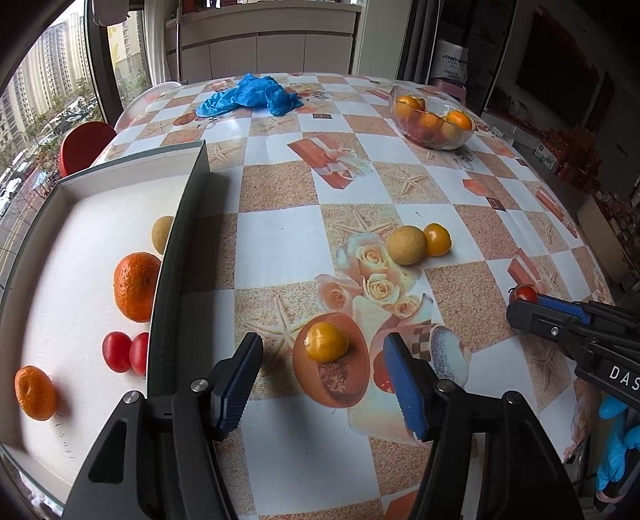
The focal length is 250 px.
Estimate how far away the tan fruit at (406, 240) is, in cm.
15.6
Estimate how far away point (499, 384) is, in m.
0.12
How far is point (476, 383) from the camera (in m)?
0.12
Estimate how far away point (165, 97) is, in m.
0.35
